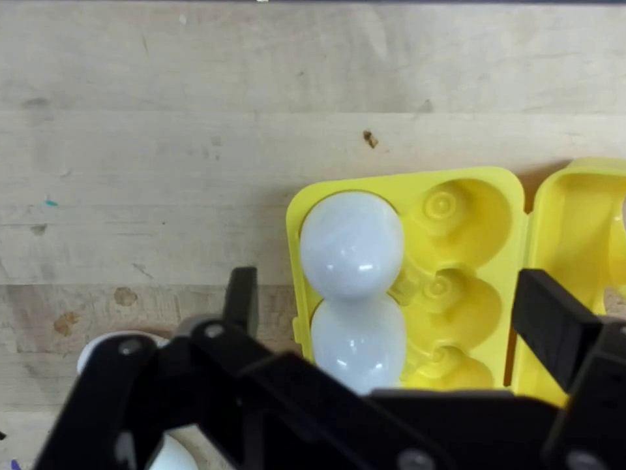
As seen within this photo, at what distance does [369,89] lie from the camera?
0.212m

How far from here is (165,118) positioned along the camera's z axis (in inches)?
8.43

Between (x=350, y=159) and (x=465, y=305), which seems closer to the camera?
(x=350, y=159)

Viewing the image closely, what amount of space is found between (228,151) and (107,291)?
0.104 m

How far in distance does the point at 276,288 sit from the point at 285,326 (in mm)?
26

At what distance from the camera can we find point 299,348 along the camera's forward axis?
27.4cm

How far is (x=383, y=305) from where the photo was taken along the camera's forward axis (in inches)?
8.47

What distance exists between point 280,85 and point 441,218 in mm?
98

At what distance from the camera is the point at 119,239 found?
0.241m

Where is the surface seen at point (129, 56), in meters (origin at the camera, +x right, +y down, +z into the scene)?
(-0.078, -0.076, 0.202)

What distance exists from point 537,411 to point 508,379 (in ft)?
0.651

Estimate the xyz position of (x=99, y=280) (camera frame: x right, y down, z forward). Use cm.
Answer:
(-11.4, 2.4, 25.1)

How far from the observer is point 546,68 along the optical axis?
0.211 meters

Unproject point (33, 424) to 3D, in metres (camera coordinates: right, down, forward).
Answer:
(-0.176, 0.119, 0.295)

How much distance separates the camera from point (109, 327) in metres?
0.264

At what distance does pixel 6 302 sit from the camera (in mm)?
254

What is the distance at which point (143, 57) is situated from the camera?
20.2 cm

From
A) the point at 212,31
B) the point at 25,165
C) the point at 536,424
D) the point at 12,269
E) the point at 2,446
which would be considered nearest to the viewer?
the point at 536,424

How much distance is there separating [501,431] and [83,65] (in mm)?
206

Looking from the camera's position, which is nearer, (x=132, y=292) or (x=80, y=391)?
(x=80, y=391)

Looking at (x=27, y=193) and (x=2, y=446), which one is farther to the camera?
(x=2, y=446)

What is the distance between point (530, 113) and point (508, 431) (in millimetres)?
172

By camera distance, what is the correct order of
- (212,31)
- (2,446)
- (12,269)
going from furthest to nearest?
(2,446)
(12,269)
(212,31)
